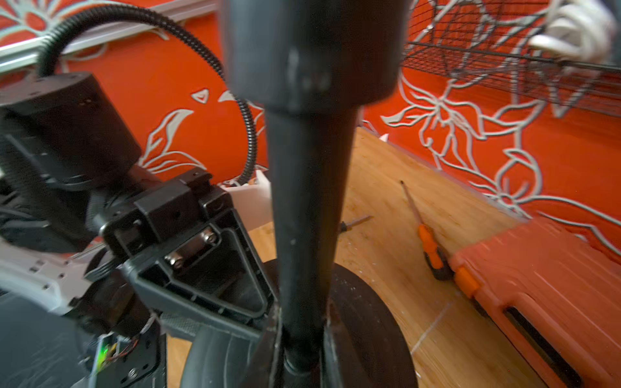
If you cut the photo in half but wanted to keep the orange screwdriver at column 436, row 260, which half would you keep, left or right?
right
If arms enter from the left and right edges of the photo and the nearer arm always does the grasp, should the right arm take the orange screwdriver at column 436, row 260?
yes
